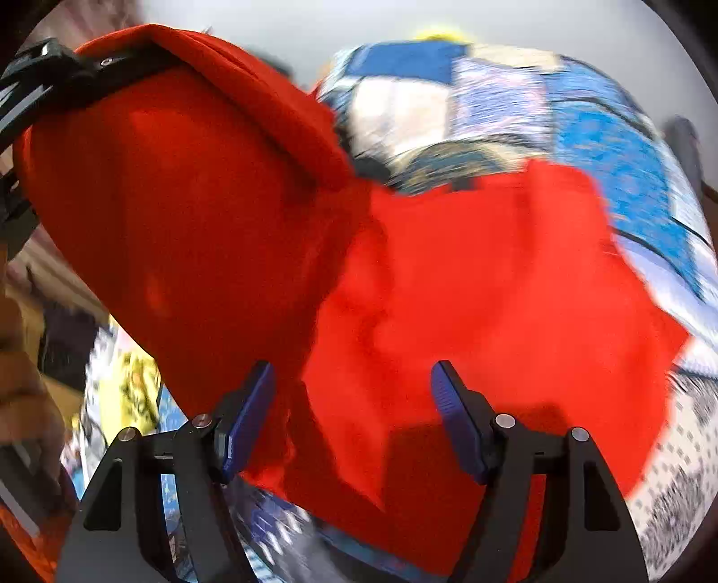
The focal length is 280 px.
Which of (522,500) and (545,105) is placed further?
(545,105)

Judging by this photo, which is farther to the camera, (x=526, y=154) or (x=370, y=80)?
(x=370, y=80)

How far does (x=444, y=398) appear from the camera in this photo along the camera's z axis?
95 millimetres

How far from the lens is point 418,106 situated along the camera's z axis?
35.4 cm

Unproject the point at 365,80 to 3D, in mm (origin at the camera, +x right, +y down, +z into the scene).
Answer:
(26, -371, 365)

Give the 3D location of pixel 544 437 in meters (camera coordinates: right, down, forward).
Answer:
(0.060, 0.044, 0.062)

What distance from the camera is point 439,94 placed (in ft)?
1.129

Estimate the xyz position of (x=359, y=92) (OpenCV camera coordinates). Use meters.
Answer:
(0.015, -0.339, 0.367)

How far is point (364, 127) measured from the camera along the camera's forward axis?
0.378 metres

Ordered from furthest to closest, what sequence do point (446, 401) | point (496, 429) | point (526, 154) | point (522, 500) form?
1. point (526, 154)
2. point (446, 401)
3. point (496, 429)
4. point (522, 500)

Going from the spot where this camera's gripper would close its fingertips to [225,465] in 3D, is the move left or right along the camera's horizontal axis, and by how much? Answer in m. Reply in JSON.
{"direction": "left", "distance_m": 0.035}

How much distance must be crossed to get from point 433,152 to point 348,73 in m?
0.283

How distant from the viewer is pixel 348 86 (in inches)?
14.60

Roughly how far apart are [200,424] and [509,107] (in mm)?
478

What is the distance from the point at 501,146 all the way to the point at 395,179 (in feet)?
0.409

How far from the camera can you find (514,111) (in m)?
0.273

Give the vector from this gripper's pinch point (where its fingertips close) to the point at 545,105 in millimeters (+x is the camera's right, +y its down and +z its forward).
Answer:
(269, -303, 112)

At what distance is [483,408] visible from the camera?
0.077m

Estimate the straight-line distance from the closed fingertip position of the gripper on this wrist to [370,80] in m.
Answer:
0.469

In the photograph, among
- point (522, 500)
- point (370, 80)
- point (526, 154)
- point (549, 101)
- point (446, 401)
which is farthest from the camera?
point (370, 80)

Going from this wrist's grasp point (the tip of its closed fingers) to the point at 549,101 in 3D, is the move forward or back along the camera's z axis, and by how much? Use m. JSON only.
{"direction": "forward", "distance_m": 0.110}

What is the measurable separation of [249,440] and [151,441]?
0.034 m

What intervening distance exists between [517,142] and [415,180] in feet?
0.400

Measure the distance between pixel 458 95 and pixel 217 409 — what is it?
19.72 inches

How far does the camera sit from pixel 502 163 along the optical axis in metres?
0.208

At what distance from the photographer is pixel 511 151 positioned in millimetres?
209

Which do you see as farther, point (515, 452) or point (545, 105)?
point (545, 105)
